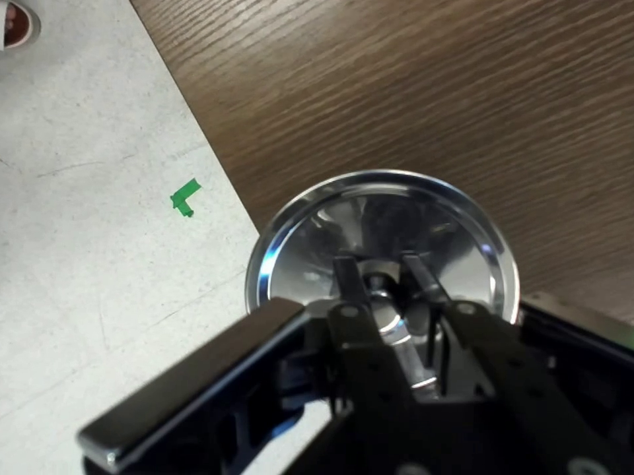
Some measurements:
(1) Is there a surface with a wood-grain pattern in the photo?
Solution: Yes, a dark brown one.
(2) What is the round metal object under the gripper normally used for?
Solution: It looks like a pot lid, which is used to cover a pot or pan while cooking.
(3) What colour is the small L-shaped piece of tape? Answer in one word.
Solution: Green
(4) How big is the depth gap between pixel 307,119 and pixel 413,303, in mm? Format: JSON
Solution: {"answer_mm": 56}
